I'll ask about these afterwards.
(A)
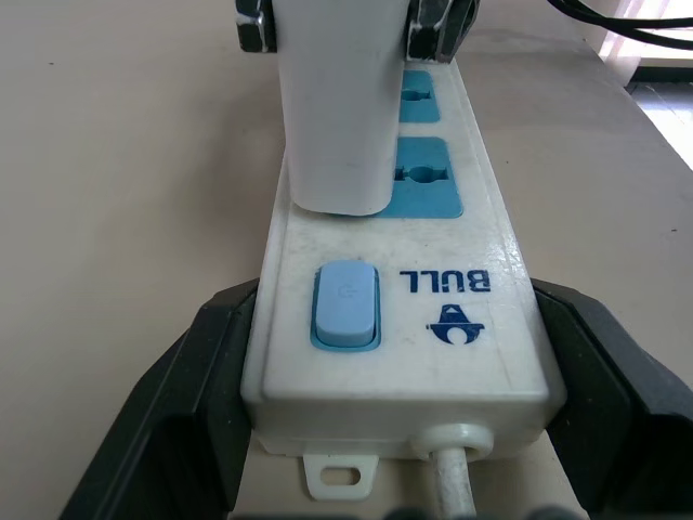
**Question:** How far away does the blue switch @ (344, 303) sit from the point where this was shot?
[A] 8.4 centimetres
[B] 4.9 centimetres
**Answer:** A

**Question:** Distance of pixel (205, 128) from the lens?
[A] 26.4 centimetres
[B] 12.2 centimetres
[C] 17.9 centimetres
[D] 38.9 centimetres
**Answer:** C

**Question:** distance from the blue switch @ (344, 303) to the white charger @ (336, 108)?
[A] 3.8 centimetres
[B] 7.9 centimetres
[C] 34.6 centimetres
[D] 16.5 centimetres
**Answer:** A

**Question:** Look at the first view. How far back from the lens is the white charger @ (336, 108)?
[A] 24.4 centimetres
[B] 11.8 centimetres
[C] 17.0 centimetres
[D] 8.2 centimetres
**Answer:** D

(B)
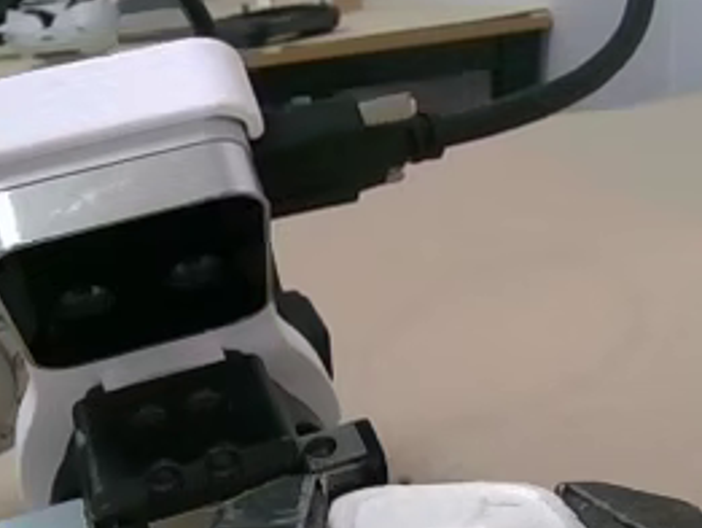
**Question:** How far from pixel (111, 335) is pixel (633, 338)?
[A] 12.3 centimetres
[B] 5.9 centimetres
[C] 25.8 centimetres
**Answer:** C

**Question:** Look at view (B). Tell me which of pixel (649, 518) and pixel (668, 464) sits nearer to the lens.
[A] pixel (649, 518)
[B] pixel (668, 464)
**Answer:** A

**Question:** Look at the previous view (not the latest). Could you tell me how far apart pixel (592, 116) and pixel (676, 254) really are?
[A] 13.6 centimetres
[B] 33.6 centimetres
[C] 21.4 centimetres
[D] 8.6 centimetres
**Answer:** D

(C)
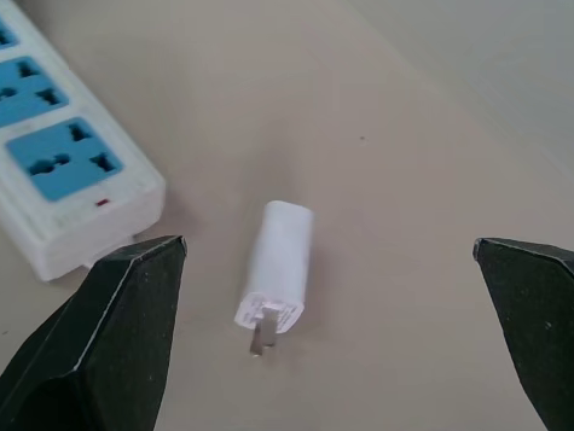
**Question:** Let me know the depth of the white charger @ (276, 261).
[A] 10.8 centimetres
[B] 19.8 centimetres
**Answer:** B

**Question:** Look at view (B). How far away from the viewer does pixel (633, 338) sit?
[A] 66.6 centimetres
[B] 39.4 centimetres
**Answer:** B

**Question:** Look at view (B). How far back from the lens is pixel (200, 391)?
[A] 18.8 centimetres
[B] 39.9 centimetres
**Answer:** A

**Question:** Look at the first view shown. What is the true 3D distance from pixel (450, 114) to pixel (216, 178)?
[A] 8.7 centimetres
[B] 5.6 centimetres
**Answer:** A

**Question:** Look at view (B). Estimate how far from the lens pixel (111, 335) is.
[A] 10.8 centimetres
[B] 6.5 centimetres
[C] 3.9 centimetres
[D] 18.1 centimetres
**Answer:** D

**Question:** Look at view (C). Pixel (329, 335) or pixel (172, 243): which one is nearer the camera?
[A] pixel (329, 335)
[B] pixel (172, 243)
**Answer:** B

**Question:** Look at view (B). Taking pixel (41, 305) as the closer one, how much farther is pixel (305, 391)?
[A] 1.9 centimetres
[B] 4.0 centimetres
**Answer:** B

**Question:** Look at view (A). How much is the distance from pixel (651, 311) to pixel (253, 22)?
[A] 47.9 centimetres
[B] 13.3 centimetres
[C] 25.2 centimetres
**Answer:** B

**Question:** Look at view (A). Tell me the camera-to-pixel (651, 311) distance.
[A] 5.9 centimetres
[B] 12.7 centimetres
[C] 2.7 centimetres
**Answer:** B

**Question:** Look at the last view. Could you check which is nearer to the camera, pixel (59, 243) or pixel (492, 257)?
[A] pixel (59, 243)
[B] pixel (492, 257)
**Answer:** B

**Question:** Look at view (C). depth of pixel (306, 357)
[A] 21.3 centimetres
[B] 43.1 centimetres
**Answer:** A

